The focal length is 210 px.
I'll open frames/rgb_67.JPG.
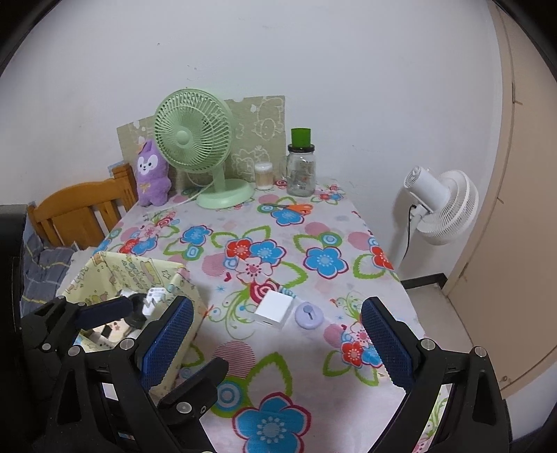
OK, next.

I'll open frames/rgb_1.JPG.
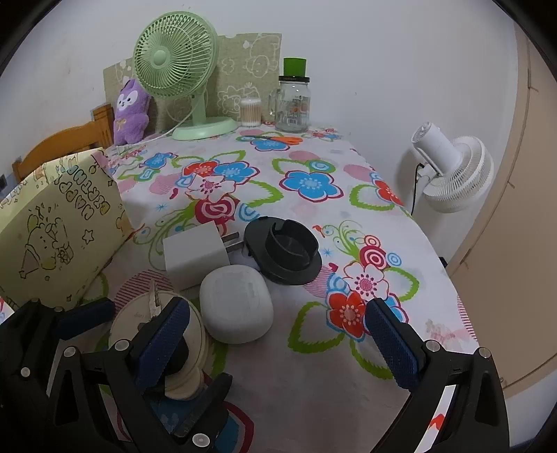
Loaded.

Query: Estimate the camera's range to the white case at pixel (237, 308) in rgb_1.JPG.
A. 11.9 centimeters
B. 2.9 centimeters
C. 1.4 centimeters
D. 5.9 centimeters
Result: A
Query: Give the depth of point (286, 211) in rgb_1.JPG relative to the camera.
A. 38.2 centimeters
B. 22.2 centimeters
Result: B
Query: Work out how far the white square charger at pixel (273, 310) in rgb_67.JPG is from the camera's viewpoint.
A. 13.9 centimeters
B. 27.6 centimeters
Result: B
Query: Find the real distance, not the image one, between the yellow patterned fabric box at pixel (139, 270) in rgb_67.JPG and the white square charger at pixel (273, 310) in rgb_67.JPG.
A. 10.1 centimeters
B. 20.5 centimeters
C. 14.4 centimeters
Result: B
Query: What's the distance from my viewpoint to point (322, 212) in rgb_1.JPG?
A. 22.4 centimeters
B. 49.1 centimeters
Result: A
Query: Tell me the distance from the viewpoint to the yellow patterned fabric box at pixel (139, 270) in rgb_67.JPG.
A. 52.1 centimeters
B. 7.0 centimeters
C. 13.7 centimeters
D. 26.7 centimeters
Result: D
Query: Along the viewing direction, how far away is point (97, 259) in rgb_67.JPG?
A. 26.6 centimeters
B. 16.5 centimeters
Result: A
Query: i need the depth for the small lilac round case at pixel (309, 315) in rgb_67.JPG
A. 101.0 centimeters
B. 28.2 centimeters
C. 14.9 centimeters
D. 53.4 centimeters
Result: B
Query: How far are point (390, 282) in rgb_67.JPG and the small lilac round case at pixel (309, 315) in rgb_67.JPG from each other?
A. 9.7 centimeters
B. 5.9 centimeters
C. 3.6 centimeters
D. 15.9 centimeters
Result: D
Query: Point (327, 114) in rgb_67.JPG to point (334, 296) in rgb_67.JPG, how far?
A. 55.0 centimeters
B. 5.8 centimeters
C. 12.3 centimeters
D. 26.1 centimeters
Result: A
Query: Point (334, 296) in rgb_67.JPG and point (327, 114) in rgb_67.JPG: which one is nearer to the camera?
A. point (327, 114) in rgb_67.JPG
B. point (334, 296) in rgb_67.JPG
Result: B
